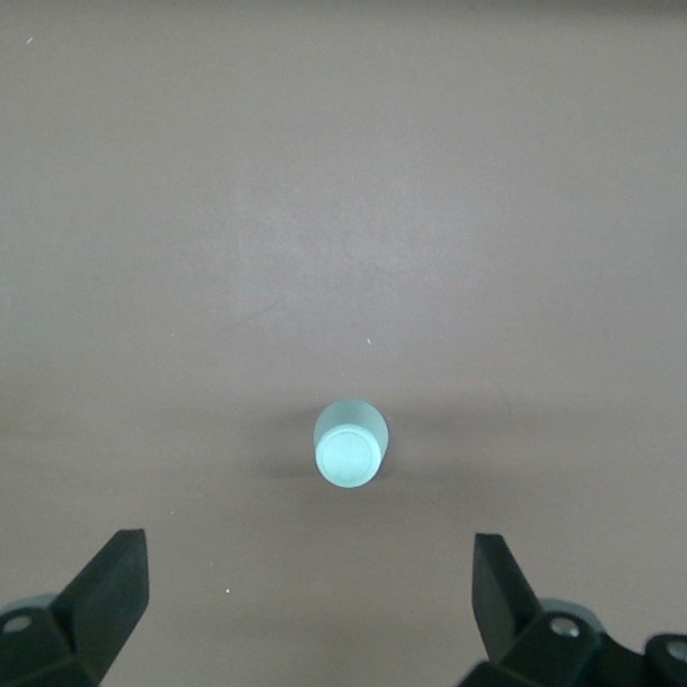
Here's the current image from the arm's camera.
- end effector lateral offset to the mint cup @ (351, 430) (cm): 1.2 right
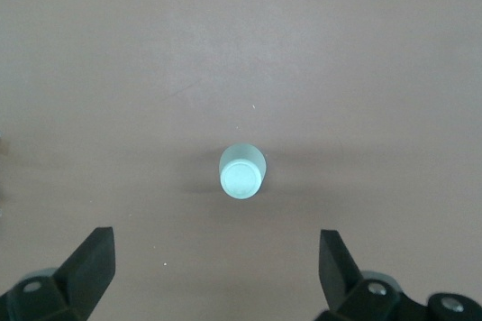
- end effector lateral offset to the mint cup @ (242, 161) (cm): 1.2 right
